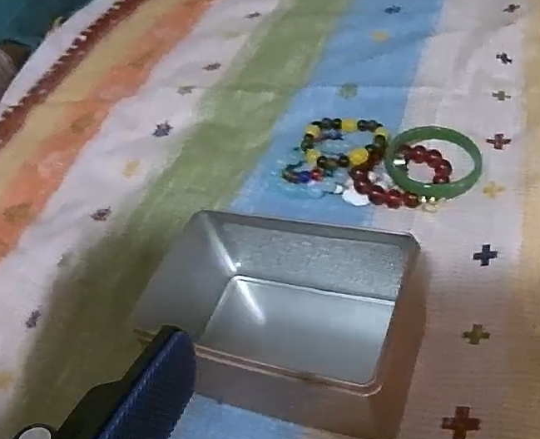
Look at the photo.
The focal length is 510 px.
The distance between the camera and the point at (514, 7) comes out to 0.489 m.
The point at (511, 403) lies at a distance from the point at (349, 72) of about 0.352 m.
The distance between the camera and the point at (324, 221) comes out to 0.373 m.
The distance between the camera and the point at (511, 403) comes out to 0.237 m.
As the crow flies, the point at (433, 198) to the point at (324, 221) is 0.081 m.
